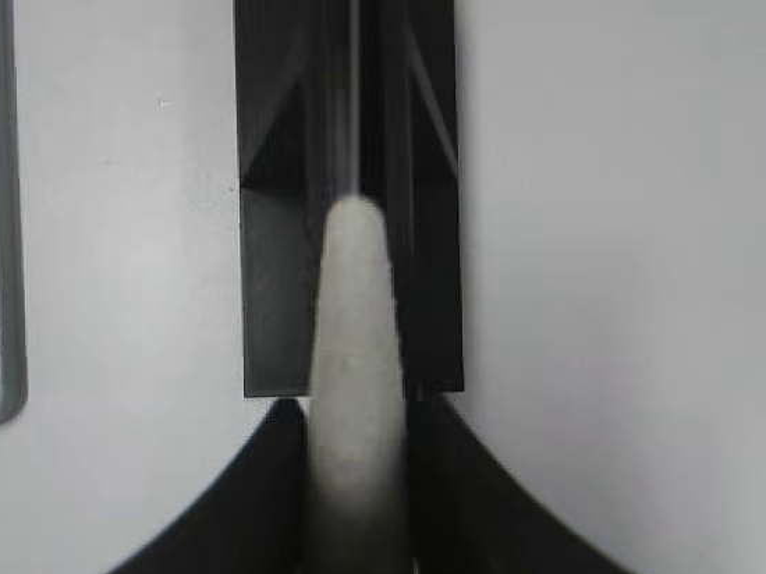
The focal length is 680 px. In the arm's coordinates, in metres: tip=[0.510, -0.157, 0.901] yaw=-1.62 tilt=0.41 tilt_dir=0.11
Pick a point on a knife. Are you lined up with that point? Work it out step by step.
Knife: pixel (354, 350)
Where the gripper would land: (360, 451)
Offset right in the picture ~ 0.000 m
Offset up in the picture ~ 0.019 m
Picture right, in the arm's axes = (cos(yaw), sin(yaw)) = (cos(-1.62), sin(-1.62)) = (-0.049, -0.999)
Picture up, in the arm's axes = (-sin(yaw), cos(yaw)) = (0.999, -0.049)
Move = offset right * picture right + offset up * picture up = 0.000 * (-0.049, -0.999) + 0.019 * (0.999, -0.049) = (0.019, -0.001) m
New position = tip + move = (0.510, -0.157) + (0.019, -0.001) = (0.529, -0.158) m
Distance to move = sqrt(0.019**2 + (-0.001)**2) = 0.019 m
Lined up (within 0.02 m)? 0.019 < 0.02, so yes
